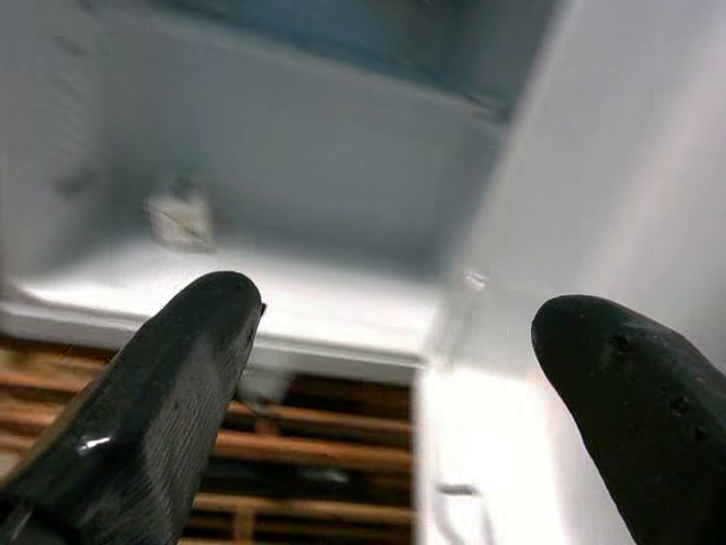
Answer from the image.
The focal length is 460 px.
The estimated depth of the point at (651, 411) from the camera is 6.8 centimetres.
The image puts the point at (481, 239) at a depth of 38.4 centimetres.
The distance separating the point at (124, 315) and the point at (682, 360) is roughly 34.3 centimetres.
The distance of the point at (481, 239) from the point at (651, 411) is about 32.4 centimetres.
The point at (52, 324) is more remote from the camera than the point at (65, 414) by 26.4 centimetres.
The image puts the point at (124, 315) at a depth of 32.9 centimetres.
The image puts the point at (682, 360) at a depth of 6.7 centimetres.
